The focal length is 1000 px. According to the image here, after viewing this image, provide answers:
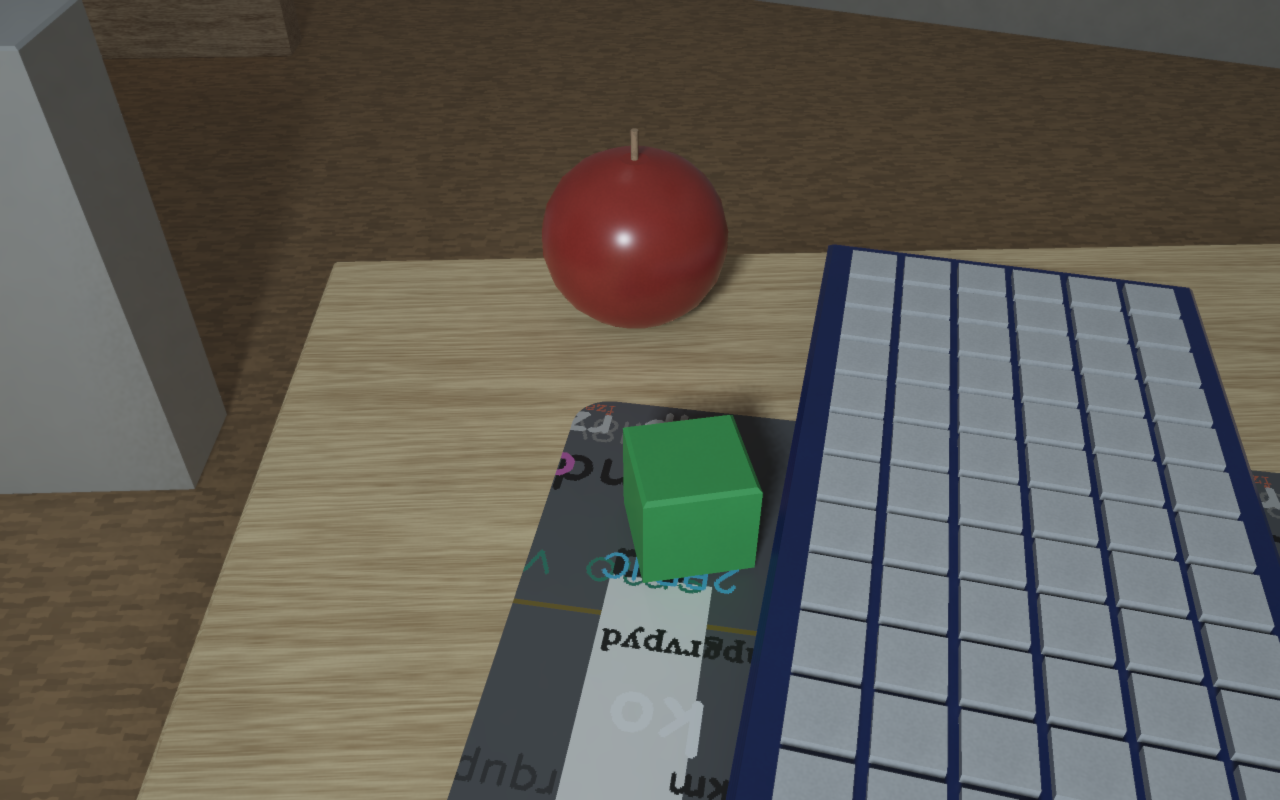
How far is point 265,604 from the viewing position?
0.874ft

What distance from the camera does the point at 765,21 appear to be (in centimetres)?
297.3

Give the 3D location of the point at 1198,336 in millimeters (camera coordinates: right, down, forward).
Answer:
(187, -21, 334)

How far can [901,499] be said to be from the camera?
272mm

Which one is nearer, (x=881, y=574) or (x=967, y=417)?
(x=881, y=574)

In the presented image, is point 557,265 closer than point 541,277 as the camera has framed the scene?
Yes

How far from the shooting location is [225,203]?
2128 mm

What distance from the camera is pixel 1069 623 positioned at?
0.240 meters

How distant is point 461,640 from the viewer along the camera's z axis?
258 mm

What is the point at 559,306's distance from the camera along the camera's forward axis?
37.3 cm

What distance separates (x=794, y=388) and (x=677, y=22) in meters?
2.858

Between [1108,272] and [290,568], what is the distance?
318 mm

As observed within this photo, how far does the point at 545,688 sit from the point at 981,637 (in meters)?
0.106

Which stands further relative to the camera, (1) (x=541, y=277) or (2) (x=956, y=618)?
(1) (x=541, y=277)

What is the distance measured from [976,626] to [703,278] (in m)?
0.149

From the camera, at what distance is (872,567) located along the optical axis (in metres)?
0.257

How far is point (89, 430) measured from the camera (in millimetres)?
1386

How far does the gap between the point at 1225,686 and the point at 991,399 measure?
10.4 centimetres

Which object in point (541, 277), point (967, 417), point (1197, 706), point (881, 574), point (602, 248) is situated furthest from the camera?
point (541, 277)

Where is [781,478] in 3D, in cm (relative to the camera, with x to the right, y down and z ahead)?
(4.3, 2.4, 30.2)

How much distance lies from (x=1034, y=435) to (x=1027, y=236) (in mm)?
1888

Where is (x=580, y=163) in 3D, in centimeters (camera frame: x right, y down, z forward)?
(-2.0, -8.1, 34.2)

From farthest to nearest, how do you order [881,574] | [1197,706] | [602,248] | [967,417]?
1. [602,248]
2. [967,417]
3. [881,574]
4. [1197,706]
